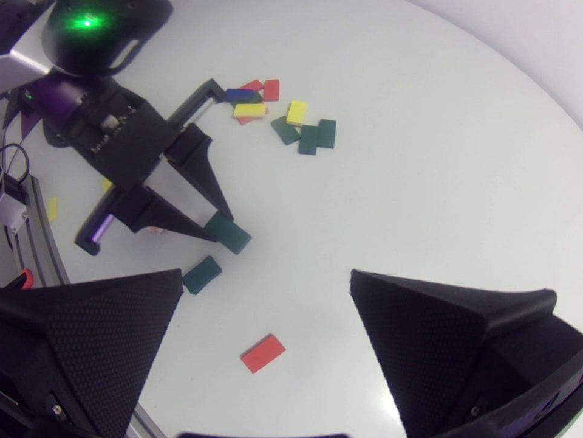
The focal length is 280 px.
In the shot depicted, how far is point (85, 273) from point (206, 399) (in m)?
0.230

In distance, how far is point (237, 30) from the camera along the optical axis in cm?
44.8

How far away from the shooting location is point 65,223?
1.076 feet

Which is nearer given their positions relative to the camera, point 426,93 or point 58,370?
point 58,370

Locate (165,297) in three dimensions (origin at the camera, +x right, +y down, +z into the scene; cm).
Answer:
(-4.3, 2.8, 8.7)

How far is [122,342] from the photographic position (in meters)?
0.058

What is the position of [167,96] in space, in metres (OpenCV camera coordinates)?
(-0.202, -0.202, 0.395)

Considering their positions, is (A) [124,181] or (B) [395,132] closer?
(A) [124,181]

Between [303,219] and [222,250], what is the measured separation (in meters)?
0.096

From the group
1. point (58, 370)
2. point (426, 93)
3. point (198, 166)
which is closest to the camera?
point (58, 370)

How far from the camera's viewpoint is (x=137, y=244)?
307 millimetres

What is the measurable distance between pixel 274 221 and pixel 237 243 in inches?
3.05

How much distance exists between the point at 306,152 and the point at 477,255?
9.58 inches

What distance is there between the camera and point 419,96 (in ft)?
1.170

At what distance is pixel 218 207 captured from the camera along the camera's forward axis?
0.230 meters

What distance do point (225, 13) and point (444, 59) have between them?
47.1cm

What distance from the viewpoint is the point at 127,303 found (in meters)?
0.063

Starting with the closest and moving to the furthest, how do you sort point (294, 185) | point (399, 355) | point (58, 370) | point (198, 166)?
point (58, 370)
point (399, 355)
point (198, 166)
point (294, 185)

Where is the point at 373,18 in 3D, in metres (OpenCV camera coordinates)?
(0.176, -0.401, 0.440)

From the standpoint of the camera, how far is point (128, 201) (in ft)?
0.551

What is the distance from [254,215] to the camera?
1.017ft

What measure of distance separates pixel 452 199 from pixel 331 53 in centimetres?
29.9

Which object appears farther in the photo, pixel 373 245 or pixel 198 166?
pixel 373 245
